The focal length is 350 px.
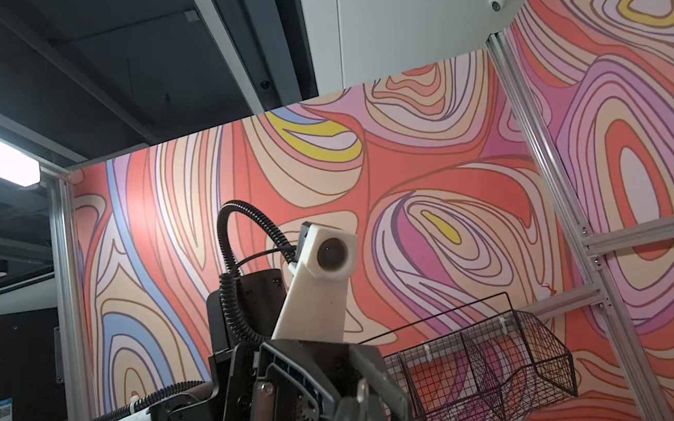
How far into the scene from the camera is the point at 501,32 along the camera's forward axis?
0.812 metres

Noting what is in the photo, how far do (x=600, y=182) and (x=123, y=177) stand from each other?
982 mm

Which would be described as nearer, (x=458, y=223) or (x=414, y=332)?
(x=414, y=332)

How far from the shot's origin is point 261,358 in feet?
0.717

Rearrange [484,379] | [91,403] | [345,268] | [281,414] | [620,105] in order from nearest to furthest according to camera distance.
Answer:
[281,414]
[345,268]
[620,105]
[484,379]
[91,403]

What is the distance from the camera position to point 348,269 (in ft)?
0.831

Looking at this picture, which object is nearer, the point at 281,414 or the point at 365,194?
the point at 281,414

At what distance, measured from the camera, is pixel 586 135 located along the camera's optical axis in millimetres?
637

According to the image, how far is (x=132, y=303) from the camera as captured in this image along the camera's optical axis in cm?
72.8

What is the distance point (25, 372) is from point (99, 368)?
17.1 cm

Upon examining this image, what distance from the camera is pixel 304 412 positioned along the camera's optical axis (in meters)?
0.200

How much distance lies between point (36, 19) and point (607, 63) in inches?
117.79

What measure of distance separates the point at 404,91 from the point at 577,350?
24.82 inches

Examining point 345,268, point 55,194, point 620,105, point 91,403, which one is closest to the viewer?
point 345,268

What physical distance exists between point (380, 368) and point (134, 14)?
2.857 m

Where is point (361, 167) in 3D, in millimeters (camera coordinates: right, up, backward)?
(56, 88, -772)

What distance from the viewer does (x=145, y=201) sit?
0.781m

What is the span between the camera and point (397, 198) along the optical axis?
748 mm

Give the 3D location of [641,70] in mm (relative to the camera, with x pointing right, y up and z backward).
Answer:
(469, 201, -506)

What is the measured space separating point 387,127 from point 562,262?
0.461m

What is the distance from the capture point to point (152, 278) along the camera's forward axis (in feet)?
2.423

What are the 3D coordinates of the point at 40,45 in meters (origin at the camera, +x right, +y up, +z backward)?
(-1.903, 0.993, -2.390)

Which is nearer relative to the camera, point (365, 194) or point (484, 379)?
point (484, 379)
